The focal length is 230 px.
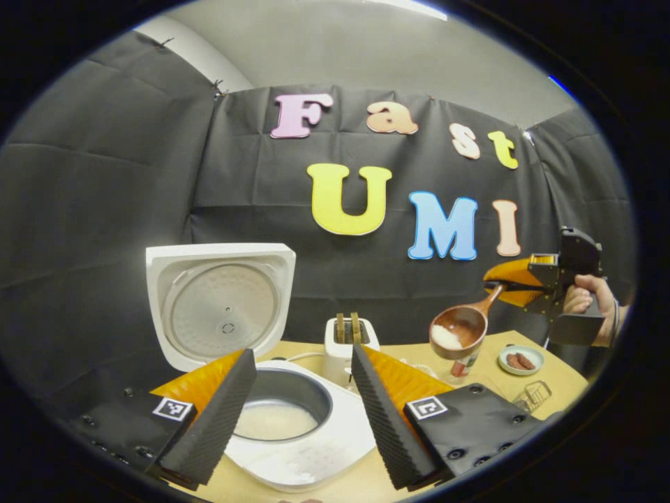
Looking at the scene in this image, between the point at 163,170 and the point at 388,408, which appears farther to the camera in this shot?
the point at 163,170

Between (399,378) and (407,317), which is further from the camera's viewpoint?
(407,317)

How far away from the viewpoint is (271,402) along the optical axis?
0.39 metres

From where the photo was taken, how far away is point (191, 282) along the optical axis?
9.94 inches

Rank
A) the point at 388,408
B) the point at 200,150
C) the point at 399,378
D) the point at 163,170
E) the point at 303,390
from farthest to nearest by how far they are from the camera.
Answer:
the point at 200,150 → the point at 163,170 → the point at 303,390 → the point at 399,378 → the point at 388,408

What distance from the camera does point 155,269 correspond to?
0.653ft

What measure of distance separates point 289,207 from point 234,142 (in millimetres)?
459

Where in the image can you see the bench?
[558, 381]

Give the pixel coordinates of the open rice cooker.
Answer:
(300, 426)

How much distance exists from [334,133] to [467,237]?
0.79 metres

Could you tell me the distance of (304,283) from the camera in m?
0.87

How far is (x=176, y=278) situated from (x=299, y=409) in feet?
1.35

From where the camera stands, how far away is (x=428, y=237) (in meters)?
0.89

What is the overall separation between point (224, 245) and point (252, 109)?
3.227 ft

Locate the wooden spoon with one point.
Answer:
(459, 330)

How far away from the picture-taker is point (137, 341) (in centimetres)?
49.3

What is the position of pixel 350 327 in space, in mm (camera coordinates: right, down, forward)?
(47, 237, 585)

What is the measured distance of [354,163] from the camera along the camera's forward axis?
2.894ft

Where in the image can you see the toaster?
(350, 342)

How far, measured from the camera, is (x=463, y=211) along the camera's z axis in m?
0.88

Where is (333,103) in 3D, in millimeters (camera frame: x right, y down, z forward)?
(30, -826, 869)
